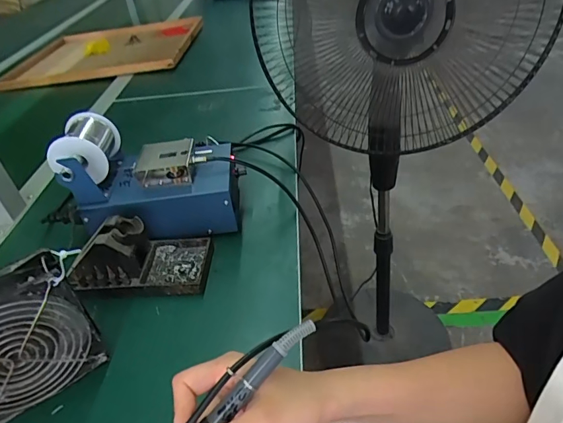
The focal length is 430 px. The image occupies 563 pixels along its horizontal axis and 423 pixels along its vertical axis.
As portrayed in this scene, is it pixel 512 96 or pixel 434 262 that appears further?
pixel 434 262

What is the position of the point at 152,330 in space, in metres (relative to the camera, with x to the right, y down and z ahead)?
(-0.131, 0.120, 0.432)

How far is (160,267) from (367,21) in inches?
18.29

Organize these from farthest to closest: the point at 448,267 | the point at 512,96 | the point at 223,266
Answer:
1. the point at 448,267
2. the point at 512,96
3. the point at 223,266

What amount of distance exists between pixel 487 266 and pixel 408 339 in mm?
451

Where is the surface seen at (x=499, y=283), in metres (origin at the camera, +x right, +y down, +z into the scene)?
(0.696, 0.229, 1.356)

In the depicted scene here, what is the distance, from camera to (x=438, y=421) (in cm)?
34.3

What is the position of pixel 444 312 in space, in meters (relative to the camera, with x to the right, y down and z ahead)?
(0.500, 0.311, 1.307)

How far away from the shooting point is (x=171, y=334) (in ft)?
1.399

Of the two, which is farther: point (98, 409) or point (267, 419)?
point (98, 409)

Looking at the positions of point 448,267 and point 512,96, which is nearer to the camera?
point 512,96

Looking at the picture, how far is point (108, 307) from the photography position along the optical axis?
451mm

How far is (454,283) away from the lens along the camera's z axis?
4.530 ft

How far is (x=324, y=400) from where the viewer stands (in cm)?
30.4

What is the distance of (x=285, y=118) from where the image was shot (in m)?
0.804

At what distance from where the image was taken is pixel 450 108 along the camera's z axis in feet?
2.275

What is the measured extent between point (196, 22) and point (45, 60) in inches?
20.66

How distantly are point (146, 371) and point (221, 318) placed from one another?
0.087 metres

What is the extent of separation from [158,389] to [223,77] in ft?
3.793

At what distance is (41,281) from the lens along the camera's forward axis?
0.331 m

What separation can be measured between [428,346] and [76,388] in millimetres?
1014

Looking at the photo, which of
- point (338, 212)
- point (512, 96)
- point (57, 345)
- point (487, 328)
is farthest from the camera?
point (338, 212)

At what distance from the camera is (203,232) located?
20.73 inches
